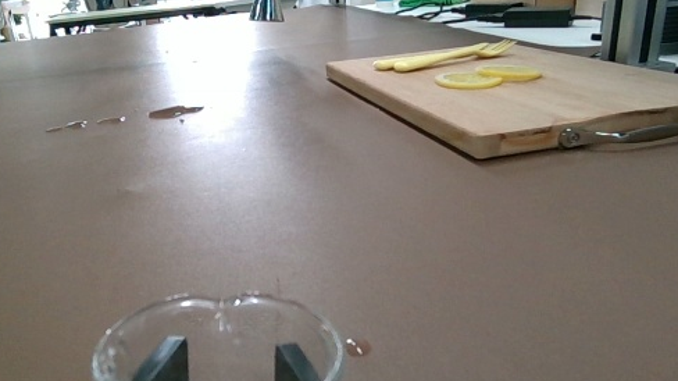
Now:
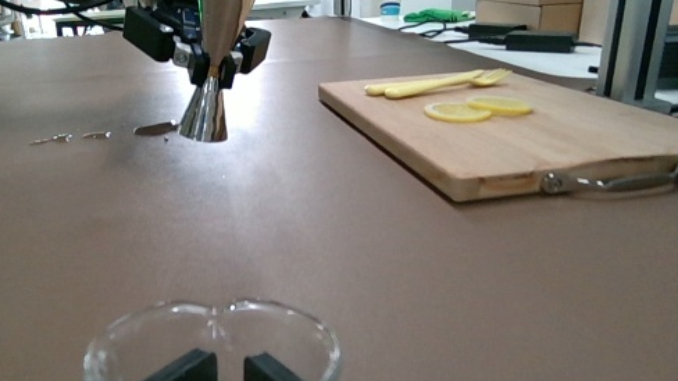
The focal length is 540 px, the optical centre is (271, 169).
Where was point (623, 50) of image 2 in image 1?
[626, 16]
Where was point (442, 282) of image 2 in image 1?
[475, 228]
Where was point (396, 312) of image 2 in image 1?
[435, 255]
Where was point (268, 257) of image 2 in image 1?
[302, 216]
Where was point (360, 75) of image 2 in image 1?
[366, 54]
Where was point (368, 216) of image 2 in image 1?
[394, 176]
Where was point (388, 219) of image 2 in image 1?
[413, 177]
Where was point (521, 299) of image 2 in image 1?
[554, 238]
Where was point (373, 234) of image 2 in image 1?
[401, 191]
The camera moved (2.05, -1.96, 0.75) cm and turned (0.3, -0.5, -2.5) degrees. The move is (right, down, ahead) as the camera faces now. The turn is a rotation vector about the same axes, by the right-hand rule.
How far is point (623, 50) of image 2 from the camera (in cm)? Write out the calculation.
In image 1: (626, 16)
Lens distortion: small
Corrected for the turn = (626, 16) rotated by (-0.3, 0.5, 2.5) degrees = (639, 34)
Shift in x = 639 - 623 = 16 px
Pixels from centre = 639 - 271 = 368 px
Depth = (focal length * move right - pixels from centre * move ahead) / shift = (540 * 2.05 - 368 * 0.75) / 16 = (1107 - 276) / 16 = 831 / 16 = 51.9 cm
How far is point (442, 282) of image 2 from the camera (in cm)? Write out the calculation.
In image 1: (475, 228)
Lens distortion: small
Corrected for the turn = (475, 228) rotated by (-0.3, 0.5, 2.5) degrees = (478, 240)
Shift in y = 240 - 282 = -42 px
Pixels from centre = 240 - 169 = 71 px
Depth = (focal length * move down - pixels from centre * move ahead) / shift = (540 * (-1.96) - 71 * 0.75) / (-42) = (-1058.4 - 53.25) / (-42) = -1111.65 / (-42) = 26.5 cm
